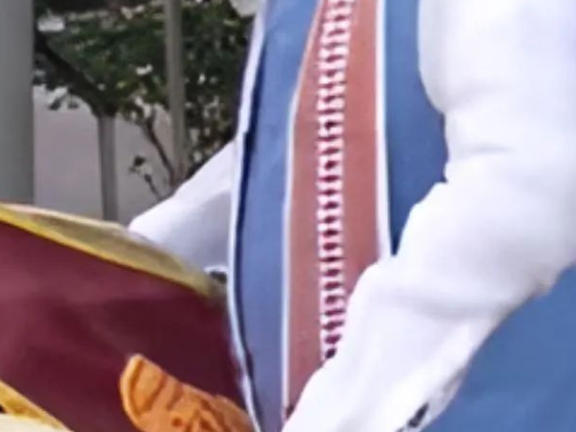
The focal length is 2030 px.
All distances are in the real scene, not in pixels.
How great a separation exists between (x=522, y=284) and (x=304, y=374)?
0.26 meters

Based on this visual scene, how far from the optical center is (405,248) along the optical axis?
153cm

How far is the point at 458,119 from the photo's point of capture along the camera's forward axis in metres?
1.53

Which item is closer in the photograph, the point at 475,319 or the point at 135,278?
the point at 475,319

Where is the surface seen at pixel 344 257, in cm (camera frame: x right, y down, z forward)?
(5, 3, 167)

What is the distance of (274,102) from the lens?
69.2 inches

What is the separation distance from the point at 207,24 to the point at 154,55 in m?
0.18

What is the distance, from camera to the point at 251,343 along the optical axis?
1.80 metres

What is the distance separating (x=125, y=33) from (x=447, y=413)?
324cm

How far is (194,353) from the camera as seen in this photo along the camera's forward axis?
6.13 ft

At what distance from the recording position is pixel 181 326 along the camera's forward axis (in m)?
1.88

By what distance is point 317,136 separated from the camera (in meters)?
1.67

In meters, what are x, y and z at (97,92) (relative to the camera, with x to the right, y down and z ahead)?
(-0.45, -0.29, 4.78)

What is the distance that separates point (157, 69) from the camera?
15.7 feet

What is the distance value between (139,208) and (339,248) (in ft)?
10.6

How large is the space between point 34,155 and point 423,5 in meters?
2.16

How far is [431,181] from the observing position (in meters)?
1.64

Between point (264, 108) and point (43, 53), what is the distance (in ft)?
10.4

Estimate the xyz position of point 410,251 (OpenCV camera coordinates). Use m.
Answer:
(0.09, 0.03, 1.52)
